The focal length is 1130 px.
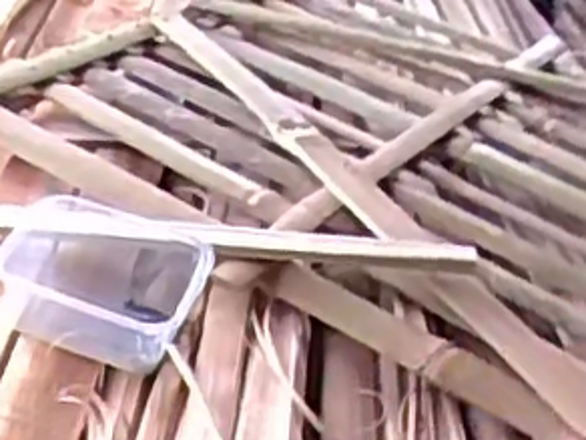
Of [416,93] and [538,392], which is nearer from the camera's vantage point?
[538,392]

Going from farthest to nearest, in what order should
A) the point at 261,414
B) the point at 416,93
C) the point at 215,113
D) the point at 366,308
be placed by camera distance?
the point at 416,93, the point at 215,113, the point at 366,308, the point at 261,414

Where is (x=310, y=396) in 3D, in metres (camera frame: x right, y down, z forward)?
(0.009, 0.094, 0.607)

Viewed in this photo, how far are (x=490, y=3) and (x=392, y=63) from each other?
291 millimetres

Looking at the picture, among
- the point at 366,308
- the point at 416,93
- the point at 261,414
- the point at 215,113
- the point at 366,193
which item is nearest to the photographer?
the point at 261,414

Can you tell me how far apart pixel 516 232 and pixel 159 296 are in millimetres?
240

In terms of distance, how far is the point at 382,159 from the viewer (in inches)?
30.51

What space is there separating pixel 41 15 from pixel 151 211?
16.46 inches

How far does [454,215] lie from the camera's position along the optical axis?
0.75 m

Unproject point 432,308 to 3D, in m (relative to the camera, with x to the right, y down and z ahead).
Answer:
(0.083, 0.052, 0.678)

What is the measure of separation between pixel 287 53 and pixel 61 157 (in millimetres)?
246

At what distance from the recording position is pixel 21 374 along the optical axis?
0.59 metres

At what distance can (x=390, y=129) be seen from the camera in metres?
0.84

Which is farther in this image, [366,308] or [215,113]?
[215,113]

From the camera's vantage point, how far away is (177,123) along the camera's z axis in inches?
31.11

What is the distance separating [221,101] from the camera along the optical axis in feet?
2.70

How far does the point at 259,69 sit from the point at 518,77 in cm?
21.3

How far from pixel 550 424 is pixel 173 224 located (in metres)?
0.24

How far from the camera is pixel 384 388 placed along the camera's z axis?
612mm

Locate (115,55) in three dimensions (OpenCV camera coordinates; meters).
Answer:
(-0.134, -0.124, 0.852)

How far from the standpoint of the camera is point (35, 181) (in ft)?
2.32

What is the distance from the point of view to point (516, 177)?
0.82m

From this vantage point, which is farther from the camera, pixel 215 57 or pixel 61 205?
pixel 215 57
